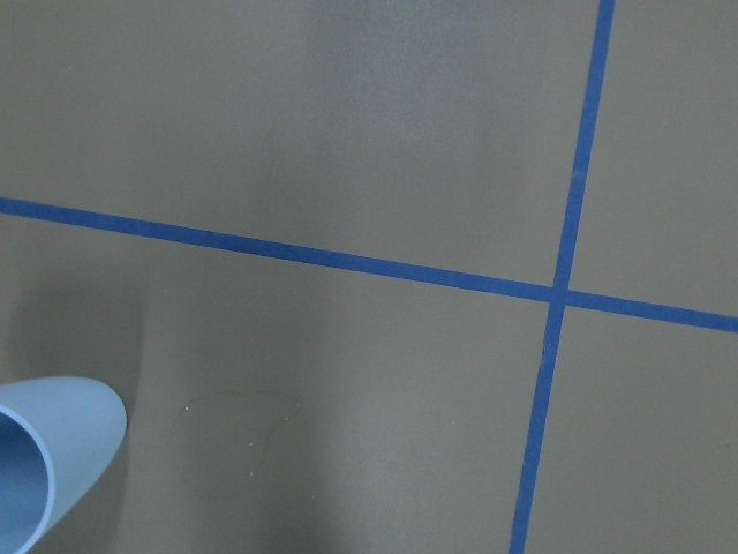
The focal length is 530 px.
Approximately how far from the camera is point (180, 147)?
1.093ft

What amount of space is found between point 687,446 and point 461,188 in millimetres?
226

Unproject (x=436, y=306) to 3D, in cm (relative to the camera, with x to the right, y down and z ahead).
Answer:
(4.3, 2.0, 34.1)

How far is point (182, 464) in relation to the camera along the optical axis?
13.27 inches

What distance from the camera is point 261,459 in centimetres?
33.9

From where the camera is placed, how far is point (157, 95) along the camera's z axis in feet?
1.089

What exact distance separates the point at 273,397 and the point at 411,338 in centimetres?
9.5

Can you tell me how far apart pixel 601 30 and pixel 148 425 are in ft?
1.258

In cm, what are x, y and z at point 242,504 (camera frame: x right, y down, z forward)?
(-8.1, 14.6, 33.9)

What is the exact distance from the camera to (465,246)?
1.118 feet

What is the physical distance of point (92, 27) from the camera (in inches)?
12.98

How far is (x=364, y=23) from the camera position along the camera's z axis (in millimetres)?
336

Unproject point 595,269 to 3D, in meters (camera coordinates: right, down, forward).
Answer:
(0.146, -0.004, 0.344)

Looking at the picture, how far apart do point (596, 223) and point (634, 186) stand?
0.035 metres

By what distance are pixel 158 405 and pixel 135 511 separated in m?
0.069

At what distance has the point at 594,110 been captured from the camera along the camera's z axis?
1.122 feet

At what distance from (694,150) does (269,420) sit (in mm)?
326

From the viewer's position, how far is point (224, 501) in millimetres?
338
